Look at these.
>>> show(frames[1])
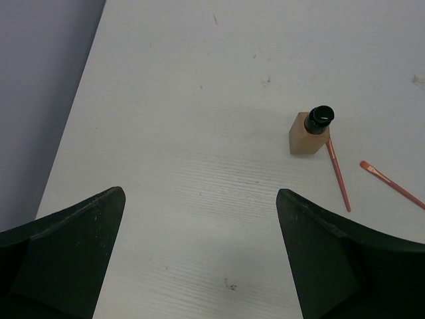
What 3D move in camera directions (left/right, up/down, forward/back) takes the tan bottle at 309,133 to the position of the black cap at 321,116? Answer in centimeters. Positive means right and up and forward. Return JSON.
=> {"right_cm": 0.2, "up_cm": 1.3, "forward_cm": -2.4}
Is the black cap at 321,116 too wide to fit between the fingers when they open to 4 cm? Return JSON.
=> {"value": false}
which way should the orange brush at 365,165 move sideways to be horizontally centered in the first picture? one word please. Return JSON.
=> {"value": "left"}
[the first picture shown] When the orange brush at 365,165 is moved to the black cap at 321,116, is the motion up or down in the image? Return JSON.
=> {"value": "up"}
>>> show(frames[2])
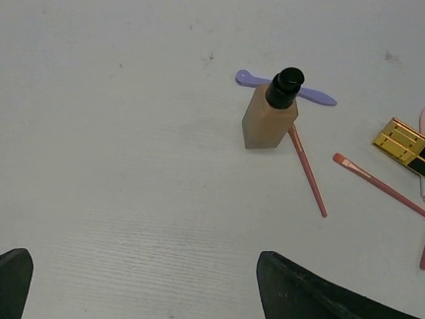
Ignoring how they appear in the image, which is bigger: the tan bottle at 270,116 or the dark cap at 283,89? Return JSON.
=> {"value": "tan bottle"}
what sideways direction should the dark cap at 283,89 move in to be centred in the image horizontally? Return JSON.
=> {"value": "left"}
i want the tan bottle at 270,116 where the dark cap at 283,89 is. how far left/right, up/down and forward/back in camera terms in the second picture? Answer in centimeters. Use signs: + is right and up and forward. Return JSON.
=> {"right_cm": 0.2, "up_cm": 1.4, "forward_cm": -2.6}
